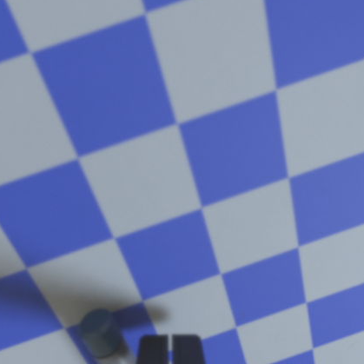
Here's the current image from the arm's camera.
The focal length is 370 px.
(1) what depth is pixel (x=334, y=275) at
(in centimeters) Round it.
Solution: I'd say 11 cm.
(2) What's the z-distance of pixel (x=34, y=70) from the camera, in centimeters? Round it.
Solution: Estimated at 7 cm.
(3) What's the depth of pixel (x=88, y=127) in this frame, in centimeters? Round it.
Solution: Depth: 8 cm.
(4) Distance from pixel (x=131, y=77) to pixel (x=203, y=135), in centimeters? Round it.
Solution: Straight line: 2 cm.
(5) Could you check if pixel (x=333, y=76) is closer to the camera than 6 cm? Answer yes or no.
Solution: No
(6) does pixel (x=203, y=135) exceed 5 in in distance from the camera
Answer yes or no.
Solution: No
